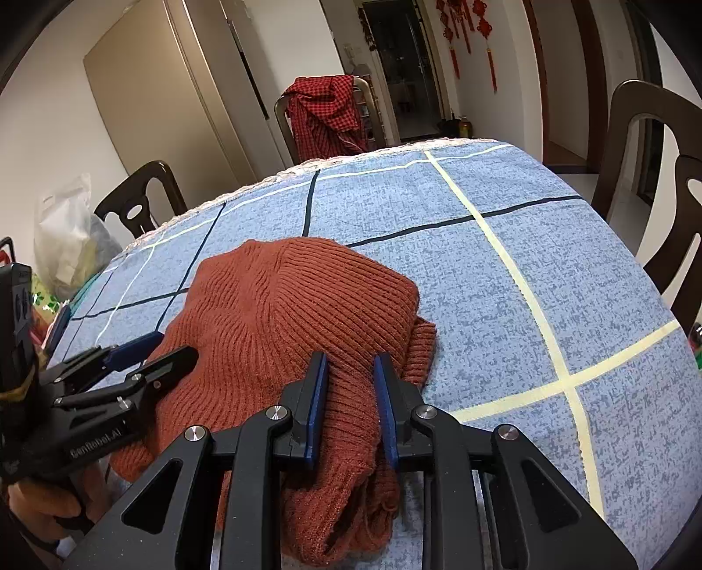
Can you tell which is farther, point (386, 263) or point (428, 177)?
point (428, 177)

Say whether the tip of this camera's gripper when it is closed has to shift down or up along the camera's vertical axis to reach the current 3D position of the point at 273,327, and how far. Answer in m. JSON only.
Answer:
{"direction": "up", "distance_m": 0.020}

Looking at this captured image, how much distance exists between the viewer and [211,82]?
65.4 cm

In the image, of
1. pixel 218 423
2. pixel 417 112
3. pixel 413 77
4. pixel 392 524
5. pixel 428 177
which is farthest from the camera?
pixel 417 112

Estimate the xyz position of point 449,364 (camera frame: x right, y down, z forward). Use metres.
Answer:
(0.053, 0.036, 0.133)

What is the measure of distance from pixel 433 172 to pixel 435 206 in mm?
85

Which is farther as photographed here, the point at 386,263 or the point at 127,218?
the point at 127,218

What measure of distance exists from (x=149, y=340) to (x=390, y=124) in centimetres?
310.4

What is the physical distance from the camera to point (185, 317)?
16.8 centimetres

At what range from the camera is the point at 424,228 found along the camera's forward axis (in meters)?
0.219

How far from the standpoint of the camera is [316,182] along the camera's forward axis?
1.114 feet

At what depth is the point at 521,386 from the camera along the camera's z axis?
0.110 meters

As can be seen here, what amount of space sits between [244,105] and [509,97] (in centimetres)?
195.0

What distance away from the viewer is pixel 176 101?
678mm

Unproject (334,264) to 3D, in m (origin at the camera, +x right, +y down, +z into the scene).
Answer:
(-0.008, -0.018, 0.160)

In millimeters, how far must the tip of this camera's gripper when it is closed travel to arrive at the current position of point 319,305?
36

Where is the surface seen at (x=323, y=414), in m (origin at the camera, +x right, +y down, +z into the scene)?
(-0.010, 0.044, 0.093)

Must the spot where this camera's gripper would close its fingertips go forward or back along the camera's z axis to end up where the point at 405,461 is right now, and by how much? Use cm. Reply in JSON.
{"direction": "back", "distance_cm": 6.5}

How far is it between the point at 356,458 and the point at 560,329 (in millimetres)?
130

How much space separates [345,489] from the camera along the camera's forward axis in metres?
0.072

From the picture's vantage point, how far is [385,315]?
0.430 feet

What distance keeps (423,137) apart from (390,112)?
547mm

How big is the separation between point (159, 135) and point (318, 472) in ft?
4.129

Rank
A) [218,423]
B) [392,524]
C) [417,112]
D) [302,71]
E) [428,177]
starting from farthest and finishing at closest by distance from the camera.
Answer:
[417,112]
[302,71]
[428,177]
[218,423]
[392,524]

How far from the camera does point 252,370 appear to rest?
0.122m

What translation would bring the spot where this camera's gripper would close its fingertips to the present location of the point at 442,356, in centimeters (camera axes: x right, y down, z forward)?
(4.9, -0.3, 0.8)

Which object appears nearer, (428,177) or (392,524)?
(392,524)
